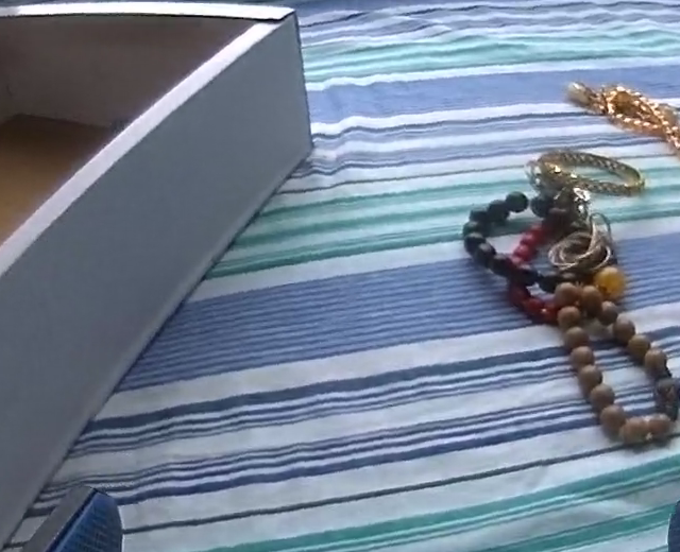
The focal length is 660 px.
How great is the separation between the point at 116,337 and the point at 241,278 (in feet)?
0.27

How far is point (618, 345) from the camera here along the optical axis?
299 millimetres

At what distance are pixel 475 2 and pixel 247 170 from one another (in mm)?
363

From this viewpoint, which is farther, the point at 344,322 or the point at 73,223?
the point at 344,322

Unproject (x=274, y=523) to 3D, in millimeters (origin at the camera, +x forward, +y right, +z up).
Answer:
(254, -28, -100)

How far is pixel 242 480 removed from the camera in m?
0.27

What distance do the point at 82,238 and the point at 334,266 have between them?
0.14 m

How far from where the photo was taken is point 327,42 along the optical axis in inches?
21.89

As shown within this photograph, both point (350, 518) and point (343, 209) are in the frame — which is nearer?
point (350, 518)

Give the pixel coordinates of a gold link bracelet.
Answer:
[594, 172]

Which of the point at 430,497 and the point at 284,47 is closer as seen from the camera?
the point at 430,497

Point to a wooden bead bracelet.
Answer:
(621, 371)

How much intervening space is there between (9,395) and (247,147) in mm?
190

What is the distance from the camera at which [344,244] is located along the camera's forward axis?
1.209 feet

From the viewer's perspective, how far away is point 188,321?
33.8 centimetres

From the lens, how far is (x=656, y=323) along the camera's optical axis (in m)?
0.30

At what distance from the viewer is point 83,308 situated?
277 millimetres

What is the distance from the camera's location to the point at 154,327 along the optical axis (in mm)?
328

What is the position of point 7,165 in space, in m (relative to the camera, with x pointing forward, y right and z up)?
(0.473, -0.266, 0.090)
